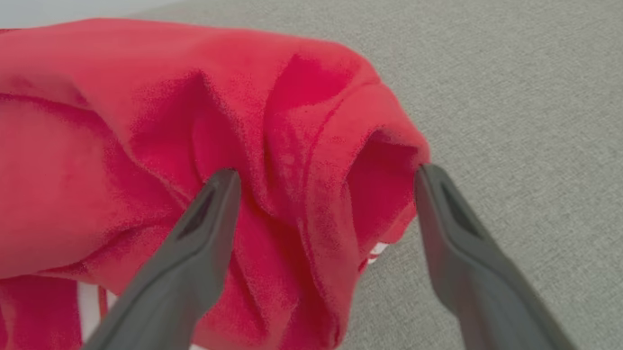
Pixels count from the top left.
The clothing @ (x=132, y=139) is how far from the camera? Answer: 11.5 cm
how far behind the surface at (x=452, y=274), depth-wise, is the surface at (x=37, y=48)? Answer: 6.2 cm
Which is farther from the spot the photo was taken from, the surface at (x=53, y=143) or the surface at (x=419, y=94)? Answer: the surface at (x=419, y=94)
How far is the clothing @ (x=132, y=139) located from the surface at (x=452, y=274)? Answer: 8.4 cm
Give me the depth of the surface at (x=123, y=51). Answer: 13.1 cm
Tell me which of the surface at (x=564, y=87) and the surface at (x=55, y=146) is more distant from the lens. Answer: the surface at (x=564, y=87)
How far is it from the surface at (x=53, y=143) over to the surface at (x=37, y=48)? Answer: 3.4 cm
